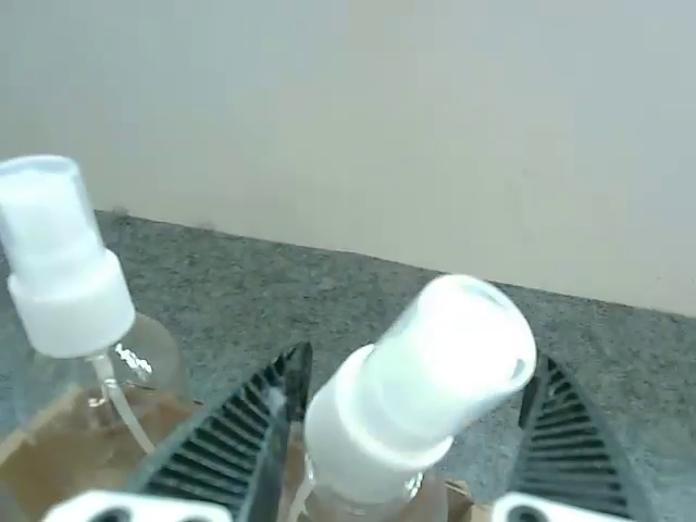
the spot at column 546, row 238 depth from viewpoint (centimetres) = 29
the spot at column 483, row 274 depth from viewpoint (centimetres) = 31
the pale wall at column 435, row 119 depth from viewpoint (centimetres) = 27
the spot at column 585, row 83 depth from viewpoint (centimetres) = 24
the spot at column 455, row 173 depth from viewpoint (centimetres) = 28
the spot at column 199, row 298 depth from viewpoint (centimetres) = 28
